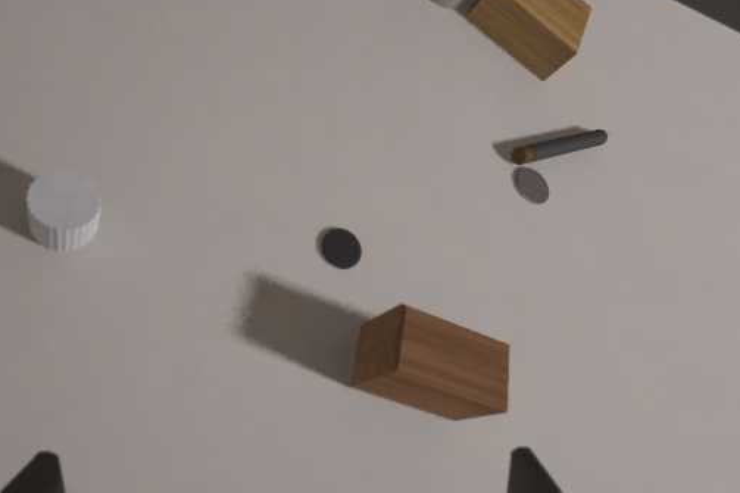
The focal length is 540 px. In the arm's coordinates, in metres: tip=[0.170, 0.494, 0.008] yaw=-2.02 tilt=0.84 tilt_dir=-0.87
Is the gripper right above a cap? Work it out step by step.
Cap: pixel (63, 209)
Where the gripper would land if lowered vertically: (204, 478)
Gap right in the picture ≈ -0.058 m
Gap up in the picture ≈ 0.082 m
Picture right, in the arm's axes = (cos(yaw), sin(yaw)) = (cos(-2.02), sin(-2.02)) = (-0.434, -0.901)
Picture up, in the arm's axes = (-sin(yaw), cos(yaw)) = (0.901, -0.434)
Move = gap right × picture right + gap up × picture up = -0.058 × (-0.434, -0.901) + 0.082 × (0.901, -0.434) = (0.099, 0.017) m
Target = tip + move = (0.170, 0.494) + (0.099, 0.017) = (0.269, 0.511) m
Length of the move = √(0.099² + 0.017²) = 0.100 m
Lined up (within 0.02 m)? 0.100 ≥ 0.02, so no
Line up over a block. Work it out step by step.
Block: pixel (431, 365)
Where the gripper would land if lowered vertically: (204, 478)
Gap right in the picture ≈ 0.072 m
Gap up in the picture ≈ 0.037 m
Picture right, in the arm's axes = (cos(yaw), sin(yaw)) = (cos(-2.02), sin(-2.02)) = (-0.434, -0.901)
Picture up, in the arm's axes = (-sin(yaw), cos(yaw)) = (0.901, -0.434)
Move = gap right × picture right + gap up × picture up = 0.072 × (-0.434, -0.901) + 0.037 × (0.901, -0.434) = (0.002, -0.081) m
Target = tip + move = (0.170, 0.494) + (0.002, -0.081) = (0.172, 0.413) m
Length of the move = √(0.002² + (-0.081)²) = 0.081 m
Lined up before moving (within 0.02 m)? 0.081 ≥ 0.02, so no
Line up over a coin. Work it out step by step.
Coin: pixel (342, 247)
Where the gripper would land if lowered vertically: (204, 478)
Gap right in the picture ≈ 0.053 m
Gap up in the picture ≈ 0.093 m
Picture right, in the arm's axes = (cos(yaw), sin(yaw)) = (cos(-2.02), sin(-2.02)) = (-0.434, -0.901)
Picture up, in the arm's axes = (-sin(yaw), cos(yaw)) = (0.901, -0.434)
Move = gap right × picture right + gap up × picture up = 0.053 × (-0.434, -0.901) + 0.093 × (0.901, -0.434) = (0.061, -0.088) m
Target = tip + move = (0.170, 0.494) + (0.061, -0.088) = (0.231, 0.406) m
Length of the move = √(0.061² + (-0.088)²) = 0.107 m
Lined up before moving (within 0.02 m)? 0.107 ≥ 0.02, so no
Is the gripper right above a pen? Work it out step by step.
Pen: pixel (558, 146)
Where the gripper would land if lowered vertically: (204, 478)
Gap right in the picture ≈ 0.195 m
Gap up in the picture ≈ 0.181 m
Picture right, in the arm's axes = (cos(yaw), sin(yaw)) = (cos(-2.02), sin(-2.02)) = (-0.434, -0.901)
Picture up, in the arm's axes = (-sin(yaw), cos(yaw)) = (0.901, -0.434)
Move = gap right × picture right + gap up × picture up = 0.195 × (-0.434, -0.901) + 0.181 × (0.901, -0.434) = (0.078, -0.254) m
Target = tip + move = (0.170, 0.494) + (0.078, -0.254) = (0.248, 0.240) m
Length of the move = √(0.078² + (-0.254)²) = 0.266 m
Lined up (within 0.02 m)? 0.266 ≥ 0.02, so no
